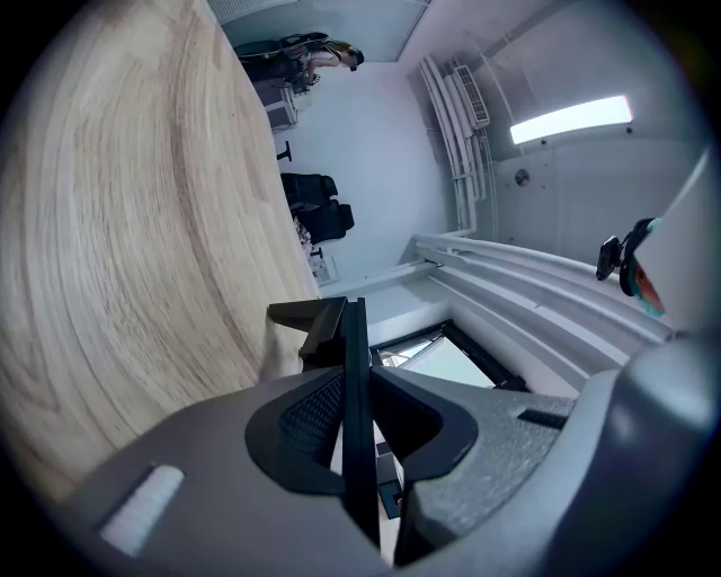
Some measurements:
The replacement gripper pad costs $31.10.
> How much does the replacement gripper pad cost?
$31.10
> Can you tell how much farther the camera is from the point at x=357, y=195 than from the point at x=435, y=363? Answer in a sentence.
The depth of the point at x=357, y=195 exceeds that of the point at x=435, y=363 by 2.2 feet.
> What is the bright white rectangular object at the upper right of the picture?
It is a lit light fixture.
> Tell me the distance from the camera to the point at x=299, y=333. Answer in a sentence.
The z-distance from the camera to the point at x=299, y=333 is 0.9 feet.
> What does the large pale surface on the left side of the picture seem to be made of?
It seems to be made of wood, or a wood-effect material.
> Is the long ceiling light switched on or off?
The ceiling light is switched on.
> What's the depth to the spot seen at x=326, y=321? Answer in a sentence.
The camera's distance to the spot seen at x=326, y=321 comes out to 0.4 feet.
